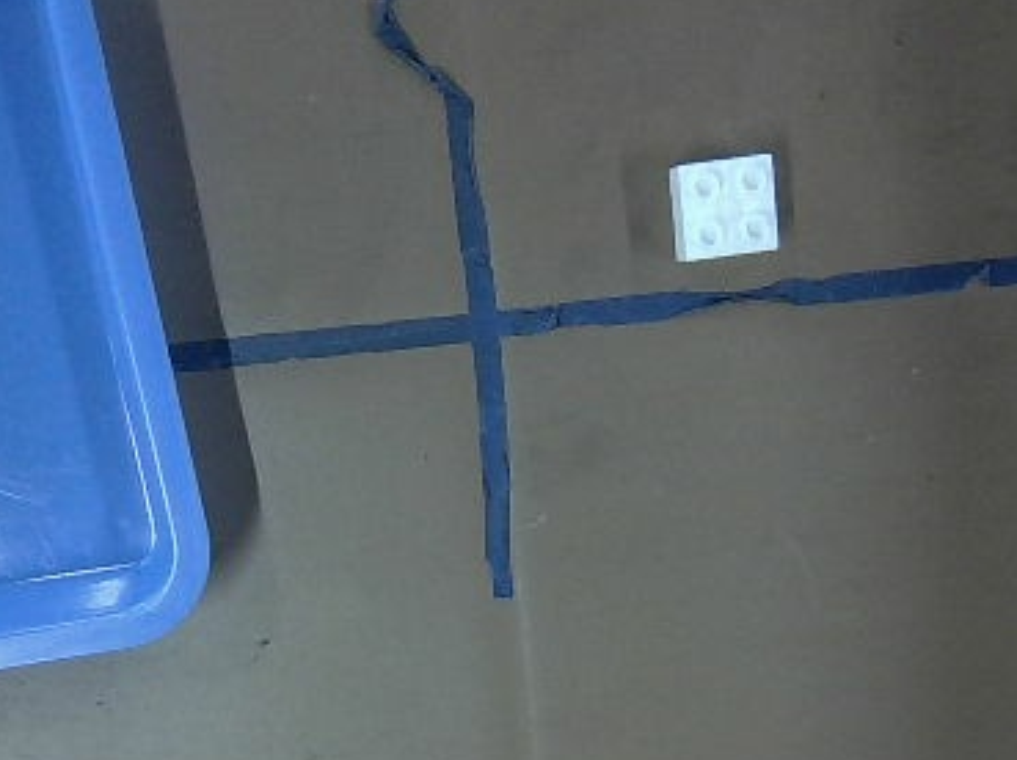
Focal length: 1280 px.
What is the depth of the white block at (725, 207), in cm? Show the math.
Actual size ≈ 3.5 cm
Endpoints: (672, 212), (777, 203)
Apparent size = √((777 − 672)² + (212 − 203)²) = 105 px
Distance from the camera = focal length × actual size / apparent size = 1280 × 3.5 / 105 = 42.7 cm
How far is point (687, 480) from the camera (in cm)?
47.4
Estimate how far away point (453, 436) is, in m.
0.47
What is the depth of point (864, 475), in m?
0.47
